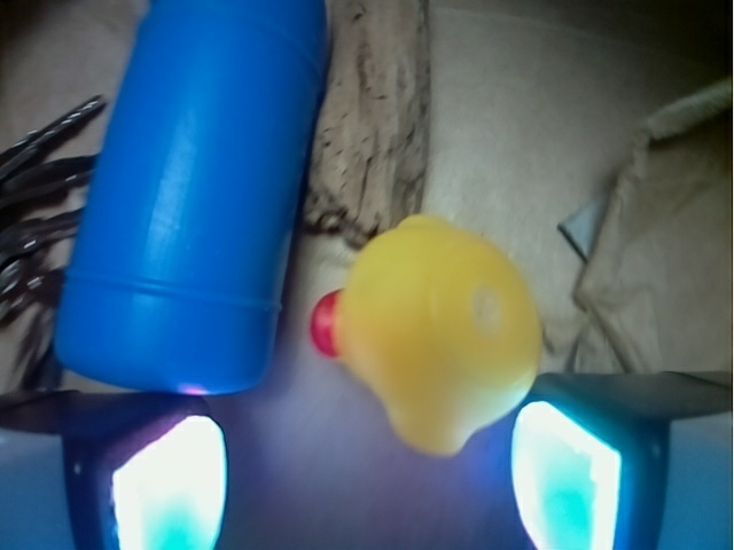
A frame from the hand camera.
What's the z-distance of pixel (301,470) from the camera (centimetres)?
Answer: Somewhere near 6.9 cm.
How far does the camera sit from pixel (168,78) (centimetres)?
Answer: That's 5.5 cm.
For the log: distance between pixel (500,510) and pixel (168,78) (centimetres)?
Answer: Approximately 8.9 cm.
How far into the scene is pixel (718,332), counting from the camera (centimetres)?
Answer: 6.1 cm from the camera.
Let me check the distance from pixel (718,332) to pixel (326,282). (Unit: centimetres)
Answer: Somewhere around 7.3 cm.
